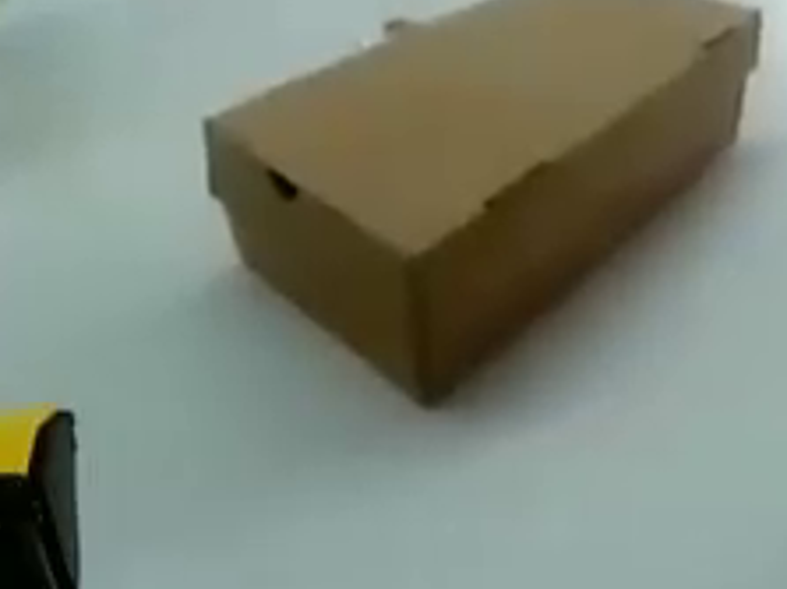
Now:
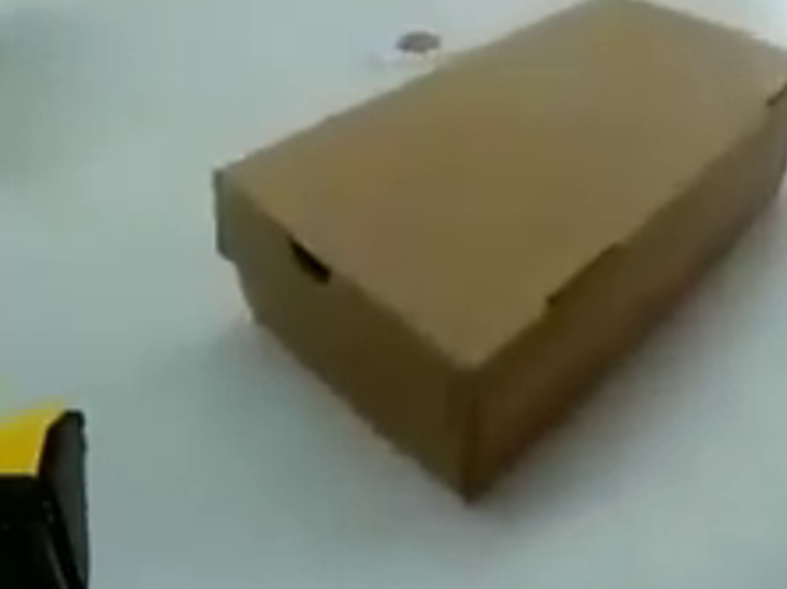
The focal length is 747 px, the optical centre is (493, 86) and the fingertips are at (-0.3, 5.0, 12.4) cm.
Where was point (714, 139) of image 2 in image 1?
[652, 75]
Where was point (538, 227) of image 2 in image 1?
[481, 146]
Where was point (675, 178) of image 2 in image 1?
[613, 107]
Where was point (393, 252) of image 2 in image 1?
[355, 173]
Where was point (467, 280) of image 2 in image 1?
[415, 191]
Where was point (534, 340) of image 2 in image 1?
[478, 240]
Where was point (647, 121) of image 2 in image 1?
[588, 62]
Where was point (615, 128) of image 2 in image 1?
[562, 70]
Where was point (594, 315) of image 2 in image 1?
[540, 227]
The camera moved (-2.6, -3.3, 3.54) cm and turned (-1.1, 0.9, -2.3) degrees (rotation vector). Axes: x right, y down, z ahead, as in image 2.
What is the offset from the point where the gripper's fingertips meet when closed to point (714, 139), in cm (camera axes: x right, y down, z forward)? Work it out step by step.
In image 1: (652, 75)
Lens distortion: small
With the camera's turn undone = (652, 75) rotated by (1.1, -0.9, 2.3) degrees = (640, 67)
Shift in x = 640 - 714 = -74 px
Pixels from centre = 640 - 493 = 147 px
Depth = (focal length * move right - pixels from centre * move ahead) / shift = (747 * (-2.6) - 147 * 3.54) / (-74) = (-1942.2 - 520.38) / (-74) = -2462.58 / (-74) = 33.3 cm
Right of the camera: about 10.2 cm
Down from the camera: about 2.4 cm
From the fingertips = (right, down, depth) - fingertips = (10.2, 2.4, 33.3) - (-0.3, 5.0, 12.4) = (10.5, -2.6, 20.9) cm
Is that point where the fingertips would close? no
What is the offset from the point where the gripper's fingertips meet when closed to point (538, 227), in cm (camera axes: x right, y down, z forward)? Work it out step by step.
In image 1: (481, 146)
Lens distortion: small
With the camera's turn undone = (481, 146) rotated by (1.1, -0.9, 2.3) degrees = (467, 131)
Shift in y = 131 - 227 = -96 px
Pixels from centre = 131 - 86 = 45 px
Depth = (focal length * move down - pixels from centre * move ahead) / shift = (747 * (-3.3) - 45 * 3.54) / (-96) = (-2465.1 - 159.3) / (-96) = -2624.4 / (-96) = 27.3 cm
Right of the camera = (x - centre x) * depth / focal length = (538 - 493) * 27.3 / 747 = 1.6 cm
Down from the camera = (y - centre y) * depth / focal length = (227 - 86) * 27.3 / 747 = 5.2 cm
From the fingertips = (right, down, depth) - fingertips = (1.6, 5.2, 27.3) - (-0.3, 5.0, 12.4) = (1.9, 0.2, 14.9) cm
Is that point where the fingertips would close? no
